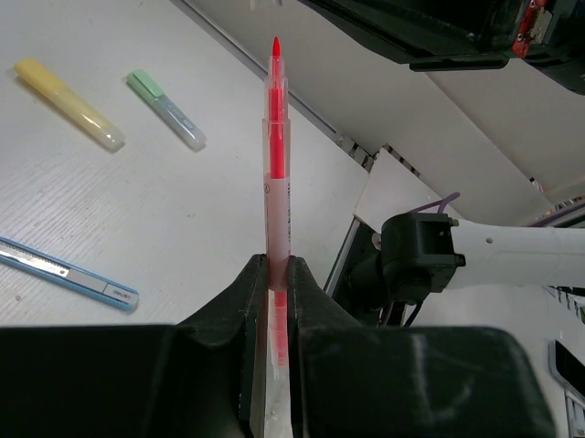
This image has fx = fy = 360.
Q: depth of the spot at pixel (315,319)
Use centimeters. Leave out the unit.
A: 8.1
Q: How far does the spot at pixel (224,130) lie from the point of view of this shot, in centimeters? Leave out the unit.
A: 47.8
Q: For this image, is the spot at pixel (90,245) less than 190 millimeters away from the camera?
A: no
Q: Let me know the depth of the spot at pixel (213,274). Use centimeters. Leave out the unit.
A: 37.9
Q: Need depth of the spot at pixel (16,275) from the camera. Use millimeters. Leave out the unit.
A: 288
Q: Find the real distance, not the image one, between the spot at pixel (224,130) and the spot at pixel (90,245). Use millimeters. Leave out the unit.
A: 230
